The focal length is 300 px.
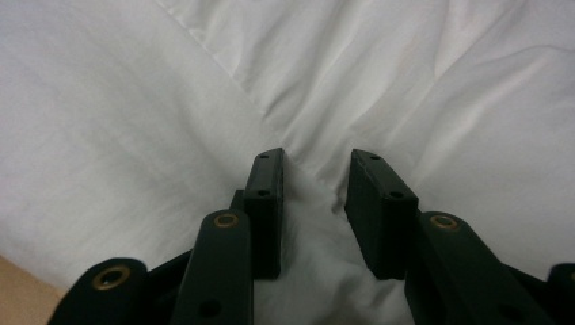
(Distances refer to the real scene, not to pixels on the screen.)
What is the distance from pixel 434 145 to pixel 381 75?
36mm

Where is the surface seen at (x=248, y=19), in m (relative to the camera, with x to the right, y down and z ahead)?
(-0.018, -0.069, 0.142)

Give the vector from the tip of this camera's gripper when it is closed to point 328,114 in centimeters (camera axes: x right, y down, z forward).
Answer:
(0.9, -2.7, 1.3)

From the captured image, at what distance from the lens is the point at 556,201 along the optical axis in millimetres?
106

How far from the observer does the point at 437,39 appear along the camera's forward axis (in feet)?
0.41

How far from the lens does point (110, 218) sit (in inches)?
4.52

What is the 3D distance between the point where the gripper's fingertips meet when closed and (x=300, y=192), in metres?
0.01

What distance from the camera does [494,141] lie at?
4.48 inches

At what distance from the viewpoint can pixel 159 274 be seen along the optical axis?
6.5cm

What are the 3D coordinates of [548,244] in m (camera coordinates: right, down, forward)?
(0.093, 0.029, 0.104)

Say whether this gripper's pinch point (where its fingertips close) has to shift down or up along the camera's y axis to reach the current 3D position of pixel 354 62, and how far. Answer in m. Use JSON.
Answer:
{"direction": "up", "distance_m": 0.049}

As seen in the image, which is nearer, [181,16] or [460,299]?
[460,299]

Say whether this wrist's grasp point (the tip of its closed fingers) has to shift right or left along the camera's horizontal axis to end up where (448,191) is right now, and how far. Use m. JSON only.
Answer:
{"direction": "right", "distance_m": 0.057}

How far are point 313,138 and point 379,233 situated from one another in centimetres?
5.9

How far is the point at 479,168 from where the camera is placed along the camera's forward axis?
11.4 centimetres

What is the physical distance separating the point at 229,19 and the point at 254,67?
0.101 ft

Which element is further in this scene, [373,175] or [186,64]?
[186,64]

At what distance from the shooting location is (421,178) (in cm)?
12.3

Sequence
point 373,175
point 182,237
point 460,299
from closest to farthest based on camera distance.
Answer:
point 460,299 → point 373,175 → point 182,237

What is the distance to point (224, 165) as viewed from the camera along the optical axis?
0.426ft

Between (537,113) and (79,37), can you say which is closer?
(537,113)

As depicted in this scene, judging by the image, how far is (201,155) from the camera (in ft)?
0.43

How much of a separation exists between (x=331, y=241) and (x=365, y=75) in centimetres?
7.0

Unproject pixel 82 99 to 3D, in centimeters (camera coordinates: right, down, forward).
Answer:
(-10.5, -3.2, 14.9)

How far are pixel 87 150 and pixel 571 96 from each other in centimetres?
20.1

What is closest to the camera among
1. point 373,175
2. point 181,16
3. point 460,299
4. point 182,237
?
point 460,299

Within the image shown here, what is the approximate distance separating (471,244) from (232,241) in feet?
0.17
